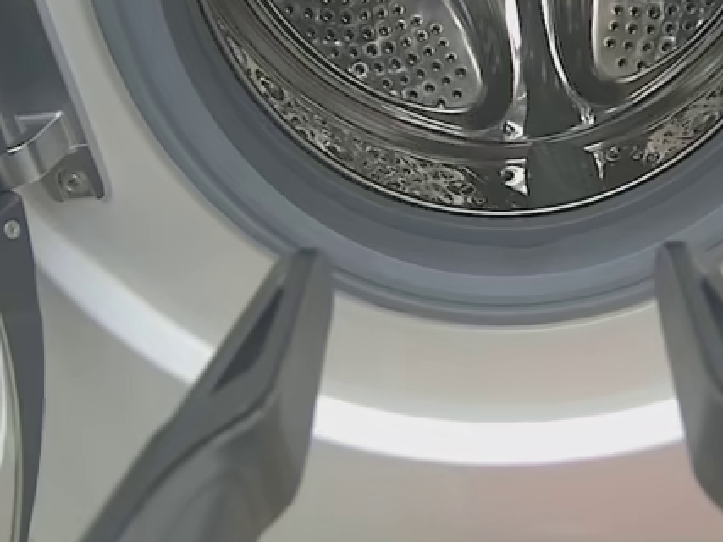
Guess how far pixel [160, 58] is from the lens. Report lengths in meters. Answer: 0.330
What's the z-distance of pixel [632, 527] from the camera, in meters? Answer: 0.448
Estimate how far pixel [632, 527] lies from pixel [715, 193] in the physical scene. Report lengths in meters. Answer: 0.200
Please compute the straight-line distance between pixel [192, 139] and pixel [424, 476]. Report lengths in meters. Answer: 0.207
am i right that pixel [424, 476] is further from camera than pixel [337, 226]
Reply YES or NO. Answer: YES
